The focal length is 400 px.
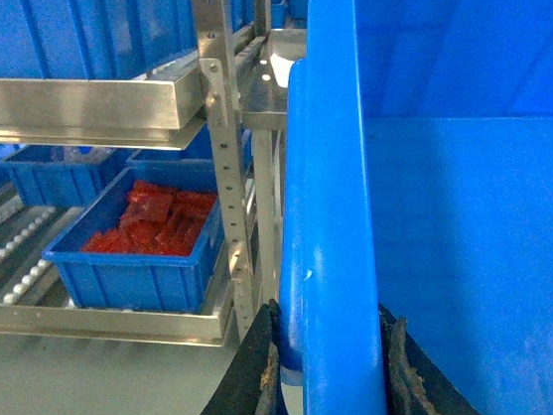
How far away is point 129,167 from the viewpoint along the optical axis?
1232 millimetres

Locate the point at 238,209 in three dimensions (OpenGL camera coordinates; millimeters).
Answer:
(-78, -6, -847)

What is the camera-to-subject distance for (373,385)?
0.072 metres

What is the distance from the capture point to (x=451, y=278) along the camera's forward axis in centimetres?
24.3

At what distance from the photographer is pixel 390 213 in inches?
10.27

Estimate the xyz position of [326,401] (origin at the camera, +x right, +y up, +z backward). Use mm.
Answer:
(9, -34, -68)

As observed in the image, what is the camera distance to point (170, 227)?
1084 mm

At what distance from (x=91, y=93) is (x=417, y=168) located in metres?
0.479

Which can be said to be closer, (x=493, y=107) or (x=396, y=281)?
(x=396, y=281)

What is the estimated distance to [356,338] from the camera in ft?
0.244

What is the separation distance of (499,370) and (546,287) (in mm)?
64

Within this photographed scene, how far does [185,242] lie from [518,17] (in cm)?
91.7

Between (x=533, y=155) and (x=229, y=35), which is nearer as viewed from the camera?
(x=533, y=155)

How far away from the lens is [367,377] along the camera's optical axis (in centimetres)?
7.2

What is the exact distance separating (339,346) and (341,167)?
0.128ft

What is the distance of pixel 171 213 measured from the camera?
1.146 m

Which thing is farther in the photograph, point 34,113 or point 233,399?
point 34,113
